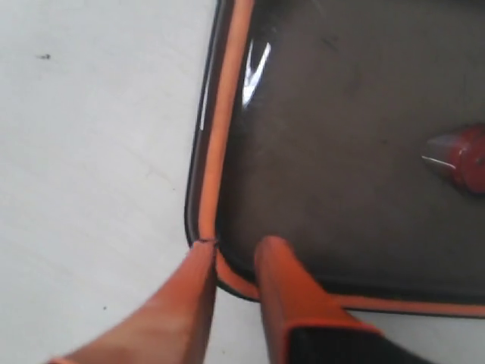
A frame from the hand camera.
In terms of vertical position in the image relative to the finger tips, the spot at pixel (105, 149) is further up.
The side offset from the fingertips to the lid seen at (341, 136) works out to 4.5 cm to the right.
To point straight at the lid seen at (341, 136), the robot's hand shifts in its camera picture up.
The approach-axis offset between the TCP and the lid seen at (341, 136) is 5.6 cm.
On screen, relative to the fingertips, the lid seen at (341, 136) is higher.
